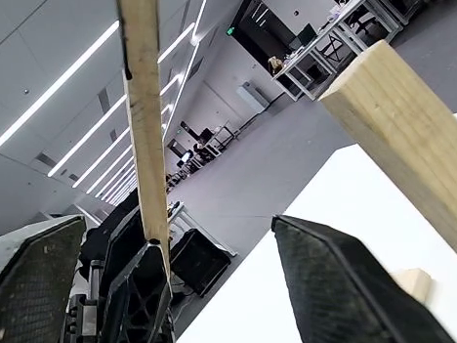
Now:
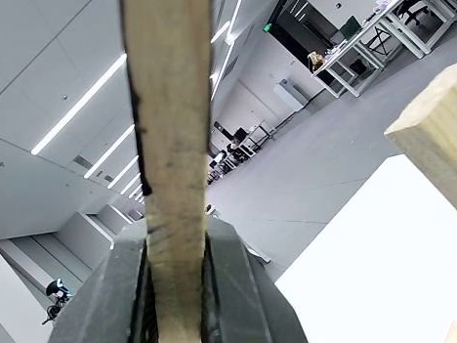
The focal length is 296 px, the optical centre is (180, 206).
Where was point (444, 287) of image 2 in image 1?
[379, 250]
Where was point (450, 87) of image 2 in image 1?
[360, 64]
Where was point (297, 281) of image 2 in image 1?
[260, 260]
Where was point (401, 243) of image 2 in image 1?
[346, 219]
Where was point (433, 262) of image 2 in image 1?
[370, 231]
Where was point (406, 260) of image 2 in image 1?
[350, 232]
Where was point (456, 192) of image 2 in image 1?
[366, 140]
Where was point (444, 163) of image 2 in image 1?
[357, 118]
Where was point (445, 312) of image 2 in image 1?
hidden
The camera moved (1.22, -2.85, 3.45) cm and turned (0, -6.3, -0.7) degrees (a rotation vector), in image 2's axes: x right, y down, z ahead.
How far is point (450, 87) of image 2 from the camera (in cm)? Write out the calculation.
In image 1: (360, 64)
Lens distortion: small
Without the rotation = (360, 64) rotated by (0, 6.3, 0.7) degrees = (410, 55)
Disparity in x = 410 - 450 = -40 px
Pixels from centre = 410 - 180 = 230 px
Depth = (focal length * move right - pixels from centre * move ahead) / disparity = (296 * 1.22 - 230 * 3.45) / (-40) = (361.12 - 793.5) / (-40) = -432.38 / (-40) = 10.8 cm
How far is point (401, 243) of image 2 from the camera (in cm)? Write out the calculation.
In image 1: (346, 219)
Lens distortion: small
Without the rotation = (346, 219) rotated by (0, 6.3, 0.7) degrees = (392, 222)
Disparity in y = 222 - 243 = -21 px
Pixels from centre = 222 - 206 = 16 px
Depth = (focal length * move down - pixels from centre * move ahead) / disparity = (296 * (-2.85) - 16 * 3.45) / (-21) = (-843.6 - 55.2) / (-21) = -898.8 / (-21) = 42.8 cm
